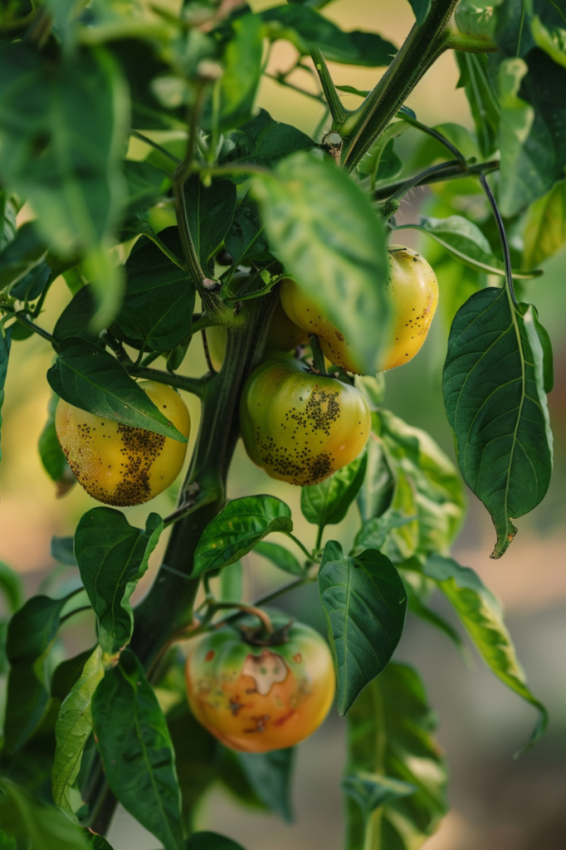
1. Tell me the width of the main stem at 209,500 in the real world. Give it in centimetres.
About 1.6 cm
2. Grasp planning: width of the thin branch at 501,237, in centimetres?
About 0.3 cm
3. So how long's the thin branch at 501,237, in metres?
About 0.056 m
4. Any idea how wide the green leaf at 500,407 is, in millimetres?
About 41 mm
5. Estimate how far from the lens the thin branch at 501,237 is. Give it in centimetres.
About 42.9 cm
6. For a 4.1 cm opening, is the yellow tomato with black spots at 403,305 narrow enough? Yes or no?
No
